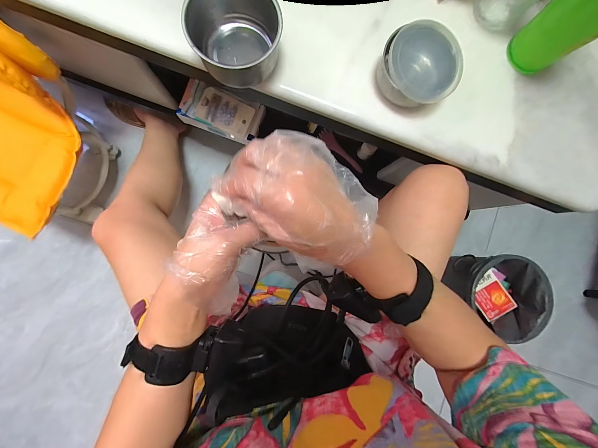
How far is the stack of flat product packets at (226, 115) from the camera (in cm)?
58.5
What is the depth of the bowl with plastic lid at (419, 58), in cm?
34.0
